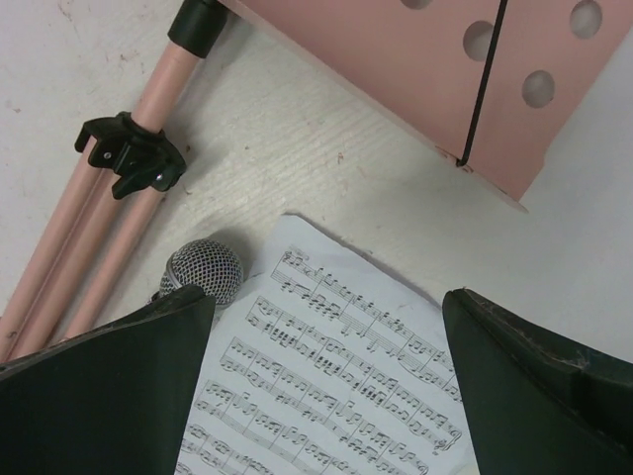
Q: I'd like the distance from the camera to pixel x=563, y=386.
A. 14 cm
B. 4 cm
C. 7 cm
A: C.
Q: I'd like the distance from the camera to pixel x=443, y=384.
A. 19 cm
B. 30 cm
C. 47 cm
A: B.
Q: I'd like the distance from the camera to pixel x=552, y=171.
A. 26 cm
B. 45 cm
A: A.
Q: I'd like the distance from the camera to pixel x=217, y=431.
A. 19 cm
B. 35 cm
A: B.
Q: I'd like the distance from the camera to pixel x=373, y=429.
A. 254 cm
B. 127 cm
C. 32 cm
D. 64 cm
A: C.
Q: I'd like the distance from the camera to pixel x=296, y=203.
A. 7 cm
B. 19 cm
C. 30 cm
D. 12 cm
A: C.
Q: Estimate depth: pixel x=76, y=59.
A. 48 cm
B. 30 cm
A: B.
